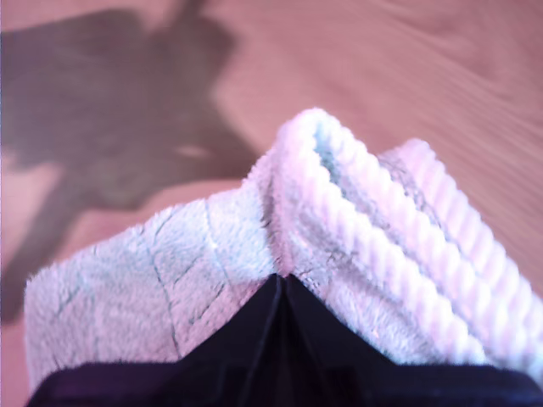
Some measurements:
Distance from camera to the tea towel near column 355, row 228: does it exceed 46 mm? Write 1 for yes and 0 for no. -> 1
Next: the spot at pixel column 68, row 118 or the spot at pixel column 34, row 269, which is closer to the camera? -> spot at pixel column 34, row 269
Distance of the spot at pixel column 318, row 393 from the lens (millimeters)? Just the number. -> 79
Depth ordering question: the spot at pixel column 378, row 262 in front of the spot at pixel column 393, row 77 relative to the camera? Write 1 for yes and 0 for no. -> 1
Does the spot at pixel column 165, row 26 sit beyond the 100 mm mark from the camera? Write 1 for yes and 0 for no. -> 1
